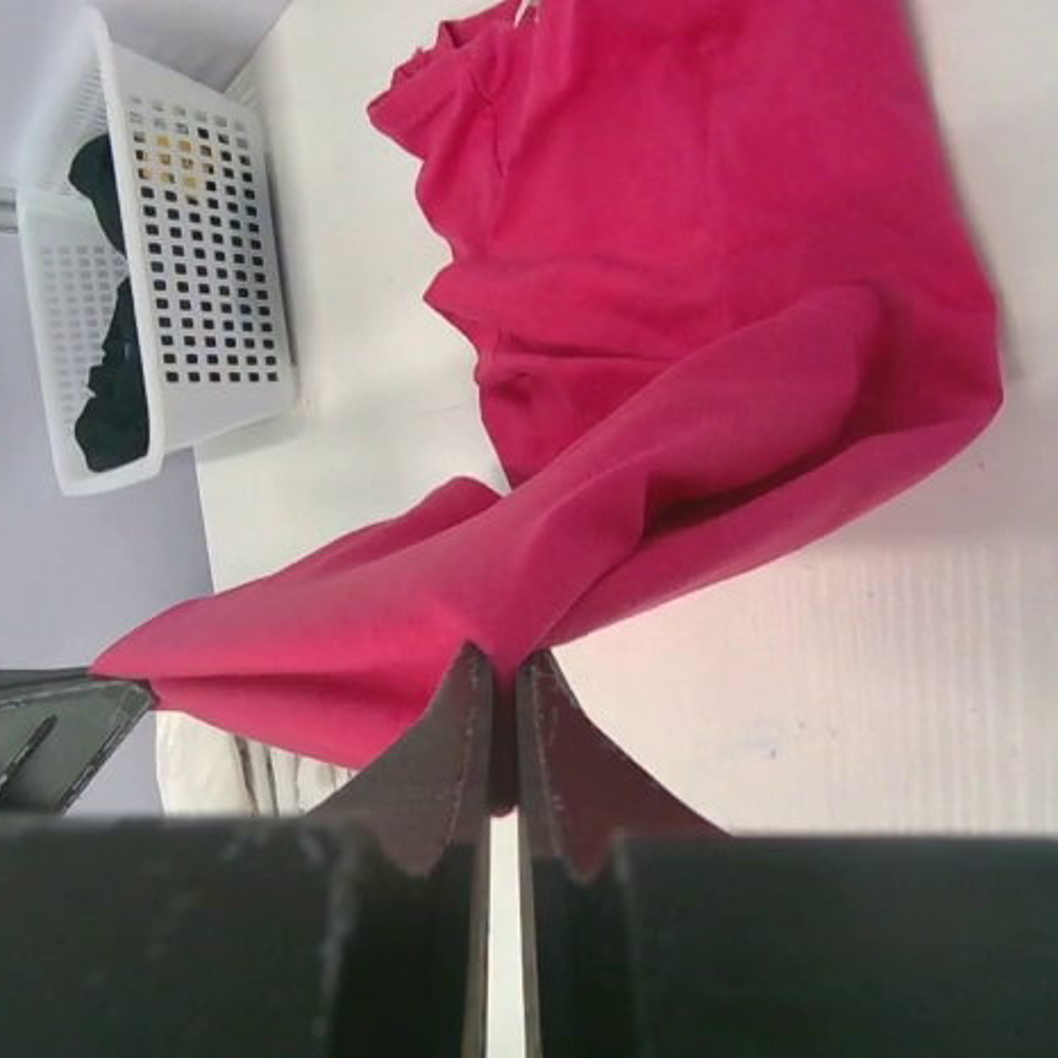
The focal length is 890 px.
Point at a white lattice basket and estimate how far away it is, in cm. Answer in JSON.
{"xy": [200, 262], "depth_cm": 52.2}
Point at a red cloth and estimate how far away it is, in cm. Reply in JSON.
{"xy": [714, 284], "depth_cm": 27.7}
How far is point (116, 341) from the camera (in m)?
0.69
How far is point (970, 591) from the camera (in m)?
0.24
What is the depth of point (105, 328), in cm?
75.9
